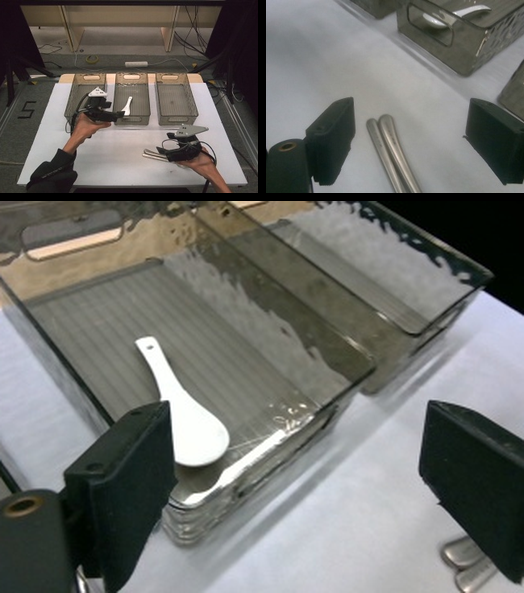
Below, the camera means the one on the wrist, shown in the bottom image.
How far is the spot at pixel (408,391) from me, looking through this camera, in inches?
about 12.7 in
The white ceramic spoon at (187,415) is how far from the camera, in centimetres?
about 24.9 cm
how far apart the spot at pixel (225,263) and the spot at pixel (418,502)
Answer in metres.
about 0.240 m
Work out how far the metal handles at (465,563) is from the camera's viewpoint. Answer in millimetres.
about 234 mm
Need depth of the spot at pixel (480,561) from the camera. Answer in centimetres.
about 23.7 cm
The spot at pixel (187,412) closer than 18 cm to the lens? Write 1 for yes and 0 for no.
0
